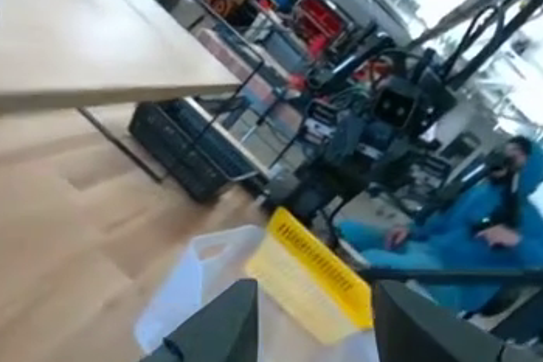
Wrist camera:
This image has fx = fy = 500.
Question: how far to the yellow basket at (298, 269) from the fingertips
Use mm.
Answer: 429 mm

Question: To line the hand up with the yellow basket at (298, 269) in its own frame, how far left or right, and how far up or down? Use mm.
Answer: right by 8 mm, down by 180 mm

